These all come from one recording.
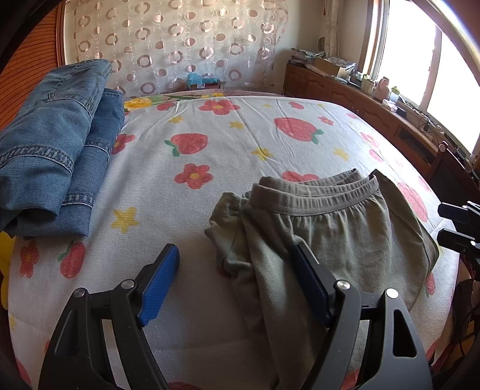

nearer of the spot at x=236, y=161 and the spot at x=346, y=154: spot at x=236, y=161
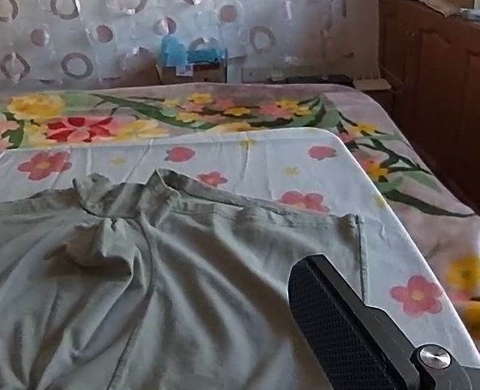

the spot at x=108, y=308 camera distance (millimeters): 286
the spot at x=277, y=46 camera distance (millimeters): 2331
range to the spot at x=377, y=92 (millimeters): 2334
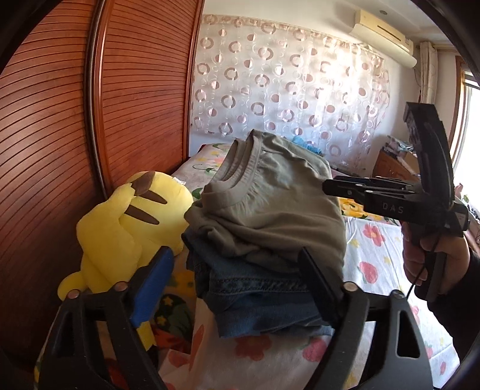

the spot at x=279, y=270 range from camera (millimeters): 136
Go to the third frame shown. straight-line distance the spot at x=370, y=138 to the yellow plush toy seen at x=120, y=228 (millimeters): 2459
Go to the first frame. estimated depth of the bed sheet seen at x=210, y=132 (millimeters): 240
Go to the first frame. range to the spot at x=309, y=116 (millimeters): 319
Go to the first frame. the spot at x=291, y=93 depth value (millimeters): 1923
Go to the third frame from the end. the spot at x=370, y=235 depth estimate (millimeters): 143
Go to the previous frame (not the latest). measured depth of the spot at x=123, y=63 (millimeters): 2293
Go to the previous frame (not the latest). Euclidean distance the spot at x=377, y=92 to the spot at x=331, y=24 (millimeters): 421
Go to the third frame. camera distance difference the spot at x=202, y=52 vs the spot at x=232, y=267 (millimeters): 1403
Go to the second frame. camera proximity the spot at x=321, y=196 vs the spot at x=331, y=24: spot at x=321, y=196
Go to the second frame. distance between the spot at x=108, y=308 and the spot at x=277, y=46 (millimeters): 2223
